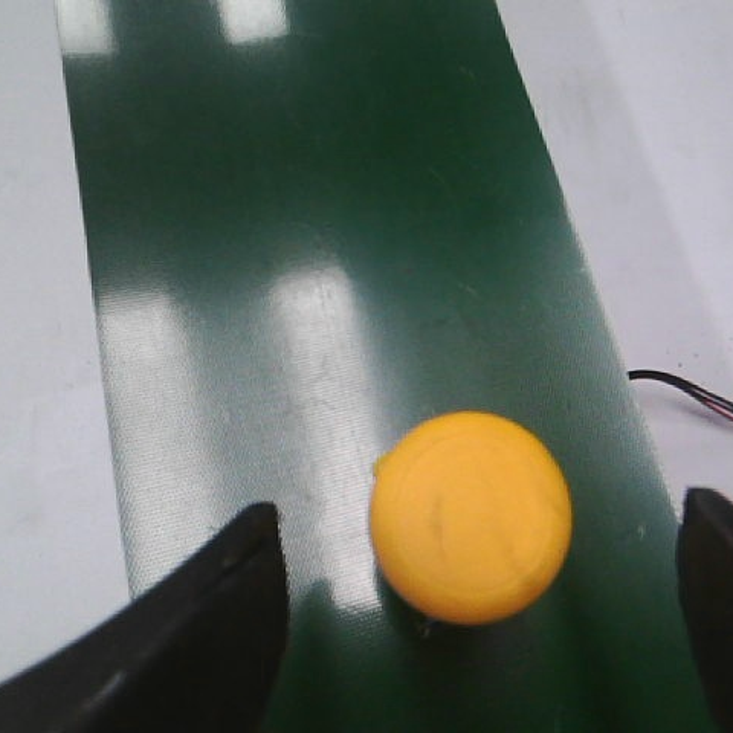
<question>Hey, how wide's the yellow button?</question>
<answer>~4.0 centimetres</answer>
